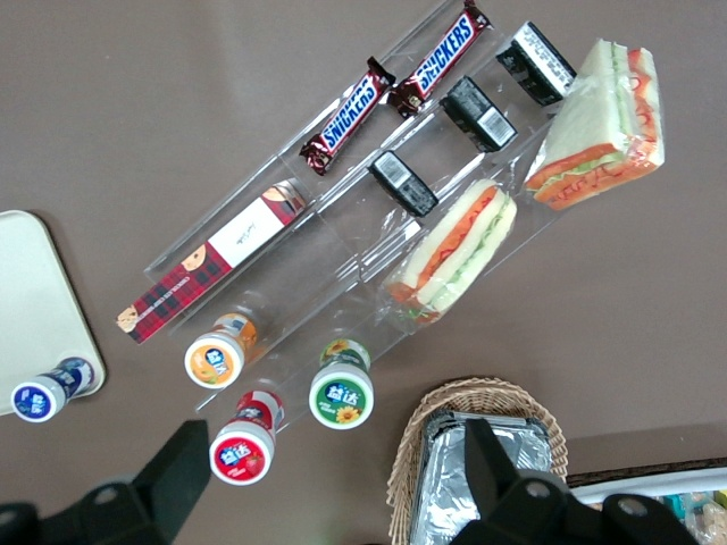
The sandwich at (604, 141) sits 12.0 in from the camera.
